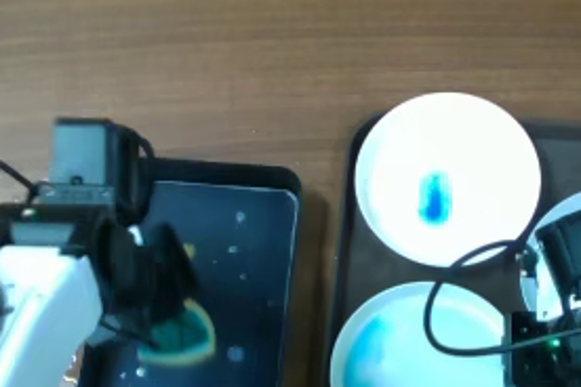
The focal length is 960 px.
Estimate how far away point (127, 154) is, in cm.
68.0
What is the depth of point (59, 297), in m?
0.55
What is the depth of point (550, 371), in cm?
81.2
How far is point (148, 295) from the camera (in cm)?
73.2
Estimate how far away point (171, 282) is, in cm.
76.7
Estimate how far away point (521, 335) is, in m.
0.81
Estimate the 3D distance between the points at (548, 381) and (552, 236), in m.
0.14
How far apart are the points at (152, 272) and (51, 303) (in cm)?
19.7
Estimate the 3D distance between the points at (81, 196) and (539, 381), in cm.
39.7
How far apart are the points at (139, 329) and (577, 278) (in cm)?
34.8
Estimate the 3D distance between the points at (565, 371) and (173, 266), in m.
0.33
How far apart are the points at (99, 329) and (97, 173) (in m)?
0.16
